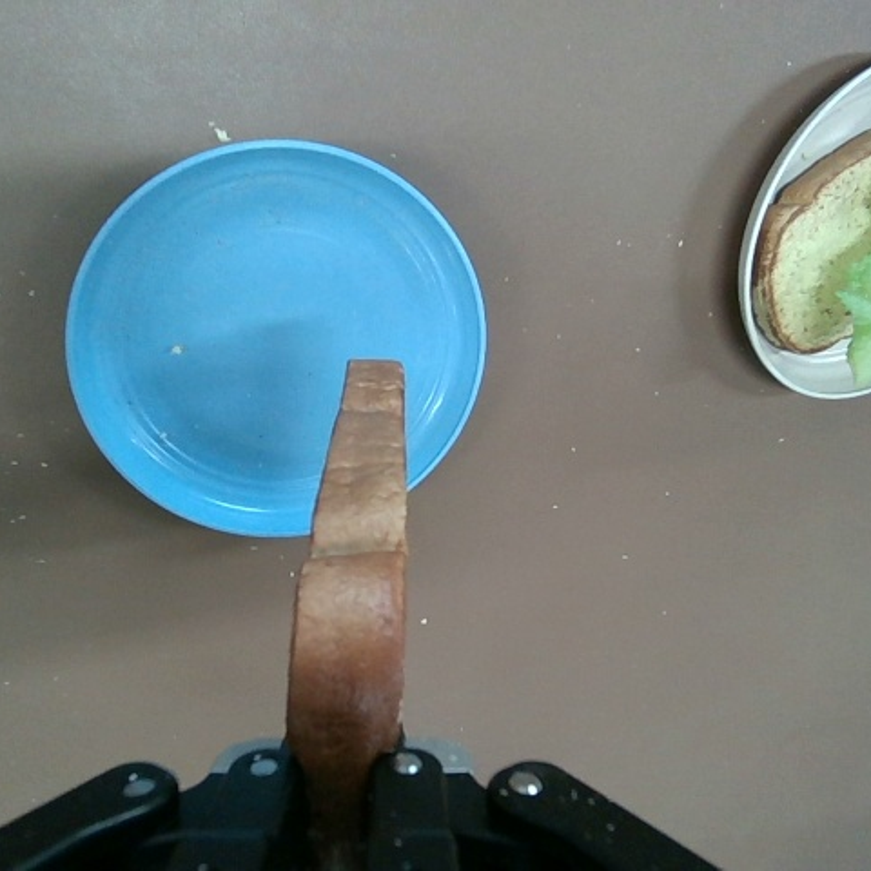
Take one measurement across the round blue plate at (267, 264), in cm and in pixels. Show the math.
Actual span ≈ 19.2 cm
Edges: (85, 417), (463, 250)
Span in pixels = √((463 - 85)² + (417 - 250)²) = 413 px
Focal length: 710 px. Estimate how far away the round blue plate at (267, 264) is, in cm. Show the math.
Depth = focal length × actual span / span in pixels = 710 × 19.2 / 413 = 33.0 cm
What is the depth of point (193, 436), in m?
0.36
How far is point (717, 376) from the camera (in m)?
0.44
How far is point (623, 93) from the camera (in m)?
0.35
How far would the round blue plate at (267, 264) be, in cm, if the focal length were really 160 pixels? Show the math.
Depth = focal length × actual span / span in pixels = 160 × 19.2 / 413 = 7.4 cm
